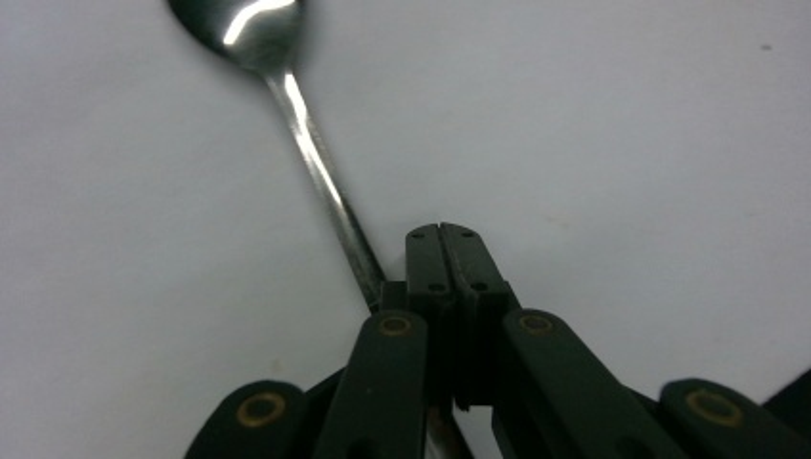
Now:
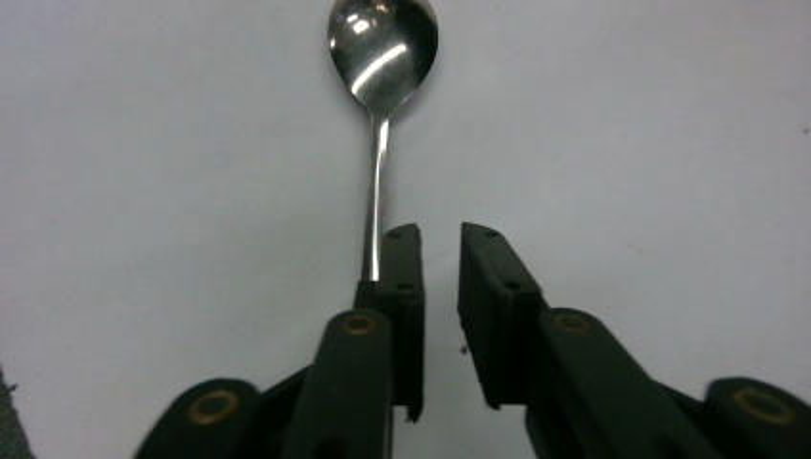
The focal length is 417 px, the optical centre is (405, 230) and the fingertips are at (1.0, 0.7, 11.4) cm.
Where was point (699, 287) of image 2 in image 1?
[646, 260]
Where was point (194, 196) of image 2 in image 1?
out of view
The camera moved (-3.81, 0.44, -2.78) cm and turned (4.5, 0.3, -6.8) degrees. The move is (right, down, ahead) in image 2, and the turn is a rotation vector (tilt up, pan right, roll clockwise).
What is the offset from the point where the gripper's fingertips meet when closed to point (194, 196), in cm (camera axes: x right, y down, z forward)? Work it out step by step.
Same point in image 1: out of view, so can't triangulate
Estimated depth ~ 13.2 cm
Right of the camera = (x - centre x) * depth / focal length = (194 - 405) * 13.2 / 417 = -6.7 cm
Down from the camera = (y - centre y) * depth / focal length = (196 - 230) * 13.2 / 417 = -1.1 cm
Offset = (right, down, depth) - fingertips = (-6.7, -1.1, 13.2) - (1.0, 0.7, 11.4) = (-7.7, -1.8, 1.8) cm
Would closing now pinch that exact spot? no
